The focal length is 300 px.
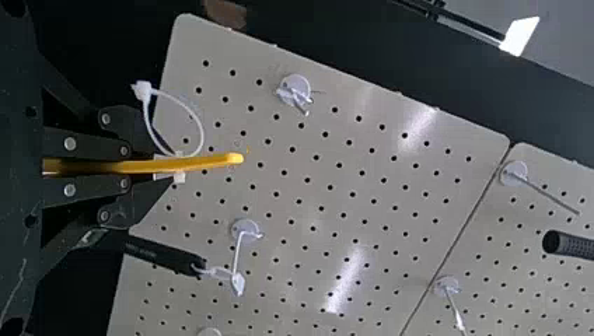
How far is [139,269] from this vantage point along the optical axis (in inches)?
15.23

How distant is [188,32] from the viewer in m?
0.305

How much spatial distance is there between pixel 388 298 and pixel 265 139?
280 millimetres

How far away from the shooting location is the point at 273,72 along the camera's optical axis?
12.60 inches

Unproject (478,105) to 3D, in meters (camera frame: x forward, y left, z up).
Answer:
(0.368, -0.221, 0.075)

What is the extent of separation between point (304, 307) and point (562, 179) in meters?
0.369

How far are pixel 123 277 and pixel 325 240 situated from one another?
266 millimetres

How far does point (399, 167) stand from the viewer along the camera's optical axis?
1.179ft

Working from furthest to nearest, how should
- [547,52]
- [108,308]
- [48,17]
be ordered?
[108,308]
[547,52]
[48,17]

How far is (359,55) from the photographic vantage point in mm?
343

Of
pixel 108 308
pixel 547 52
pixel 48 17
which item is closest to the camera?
pixel 48 17

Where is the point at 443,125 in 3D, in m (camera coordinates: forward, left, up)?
(0.346, -0.167, 0.048)

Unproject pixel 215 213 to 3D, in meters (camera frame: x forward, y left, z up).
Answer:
(0.367, 0.099, -0.056)

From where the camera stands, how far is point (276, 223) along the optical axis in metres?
0.374

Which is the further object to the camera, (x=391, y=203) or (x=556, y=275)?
(x=556, y=275)

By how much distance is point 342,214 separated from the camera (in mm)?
375

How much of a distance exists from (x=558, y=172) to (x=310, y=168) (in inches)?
12.13

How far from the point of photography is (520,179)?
0.351 m

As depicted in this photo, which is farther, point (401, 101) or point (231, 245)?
point (231, 245)

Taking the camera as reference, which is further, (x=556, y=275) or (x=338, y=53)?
(x=556, y=275)

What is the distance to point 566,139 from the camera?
384 mm

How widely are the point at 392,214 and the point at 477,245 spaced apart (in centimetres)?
12.8

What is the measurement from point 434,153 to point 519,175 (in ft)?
0.368
